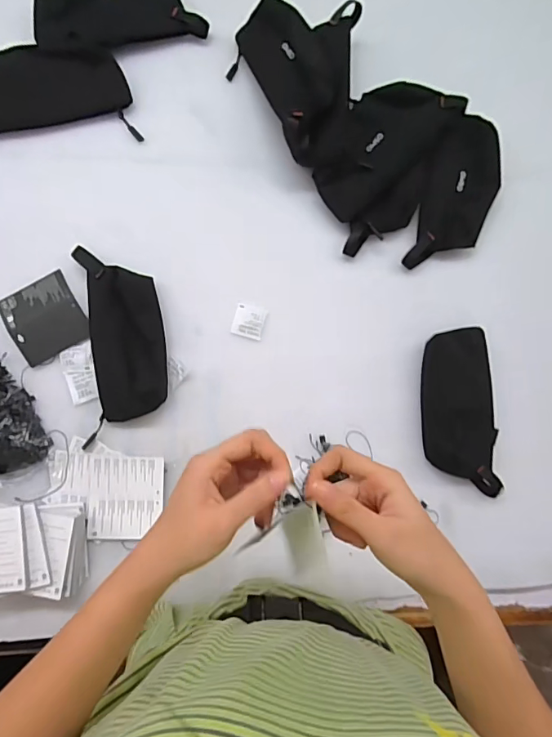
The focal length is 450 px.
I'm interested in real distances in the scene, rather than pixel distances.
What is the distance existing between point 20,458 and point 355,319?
0.447m

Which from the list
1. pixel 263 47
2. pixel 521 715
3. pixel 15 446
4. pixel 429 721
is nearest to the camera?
pixel 429 721

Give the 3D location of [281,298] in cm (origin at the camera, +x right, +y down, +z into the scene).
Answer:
(0.7, -9.2, 59.7)

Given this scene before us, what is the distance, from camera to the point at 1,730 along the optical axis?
0.298 meters

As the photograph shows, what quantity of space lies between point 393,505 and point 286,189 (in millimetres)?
452

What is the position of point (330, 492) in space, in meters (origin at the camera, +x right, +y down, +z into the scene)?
(0.038, 0.086, 0.314)

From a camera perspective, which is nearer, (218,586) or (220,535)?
(220,535)

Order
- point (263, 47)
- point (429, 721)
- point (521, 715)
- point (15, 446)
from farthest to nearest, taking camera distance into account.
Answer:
point (263, 47) > point (15, 446) > point (521, 715) > point (429, 721)

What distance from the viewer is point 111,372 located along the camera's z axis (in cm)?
55.1

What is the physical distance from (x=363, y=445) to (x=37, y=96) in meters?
0.619

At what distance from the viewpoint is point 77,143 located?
604 millimetres

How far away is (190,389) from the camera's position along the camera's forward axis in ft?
1.896

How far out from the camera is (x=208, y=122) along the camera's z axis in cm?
62.0

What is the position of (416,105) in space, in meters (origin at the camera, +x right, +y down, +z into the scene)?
(0.177, -0.332, 0.573)

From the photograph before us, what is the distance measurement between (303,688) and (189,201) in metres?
0.554

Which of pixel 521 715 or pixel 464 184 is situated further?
pixel 464 184

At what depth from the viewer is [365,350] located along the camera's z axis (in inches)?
23.51

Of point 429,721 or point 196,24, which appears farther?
point 196,24

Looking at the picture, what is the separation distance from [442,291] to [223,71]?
1.387 feet

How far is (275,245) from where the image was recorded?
604 millimetres

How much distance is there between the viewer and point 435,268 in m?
0.614

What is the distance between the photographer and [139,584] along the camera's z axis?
0.318m

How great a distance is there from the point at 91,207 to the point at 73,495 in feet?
1.222
